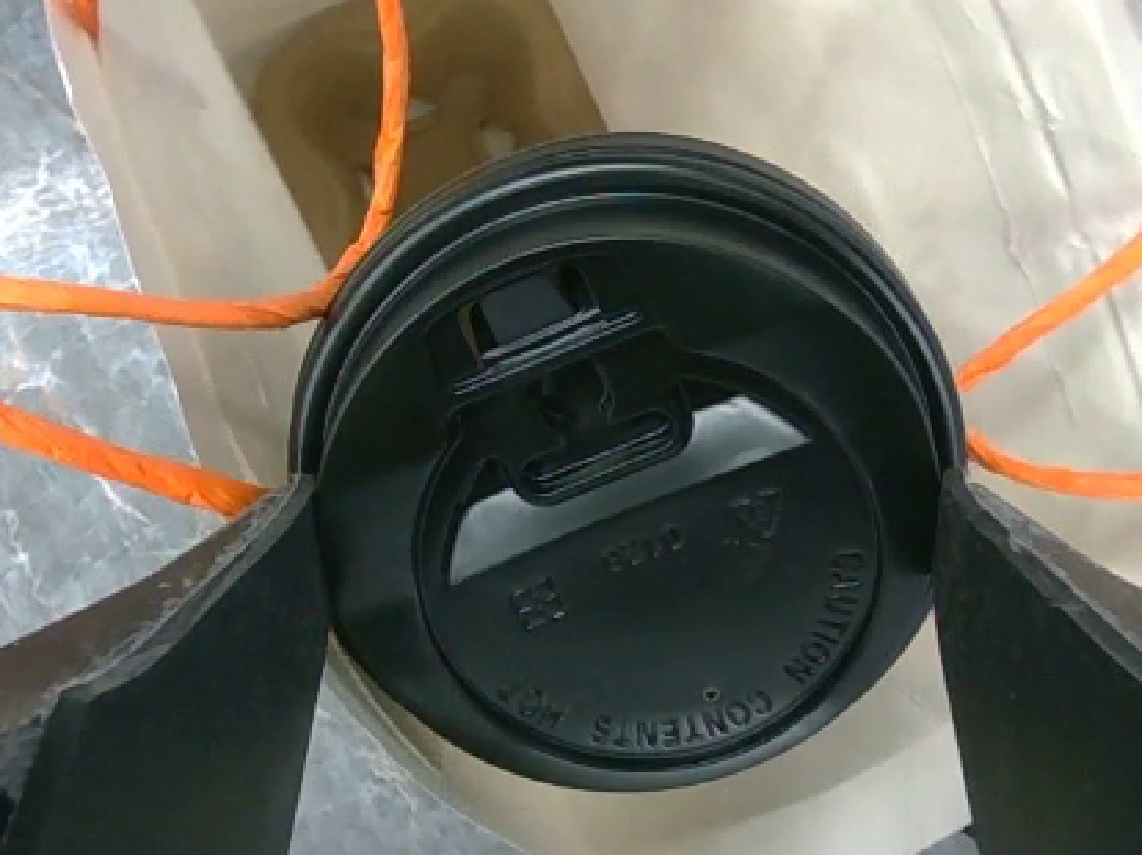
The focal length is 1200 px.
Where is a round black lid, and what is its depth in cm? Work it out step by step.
Position in the image: (624, 445)
Opposite edges: (551, 146), (714, 776)
Size in pixels = sqrt((714 - 551)^2 + (776 - 146)^2) = 651 px
Actual size: about 8.1 cm
Distance from the camera = focal length * actual size / size in pixels = 1200 * 8.1 / 651 = 14.9 cm
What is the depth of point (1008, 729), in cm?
11.6
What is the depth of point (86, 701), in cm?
8.0
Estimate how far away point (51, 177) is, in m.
0.39
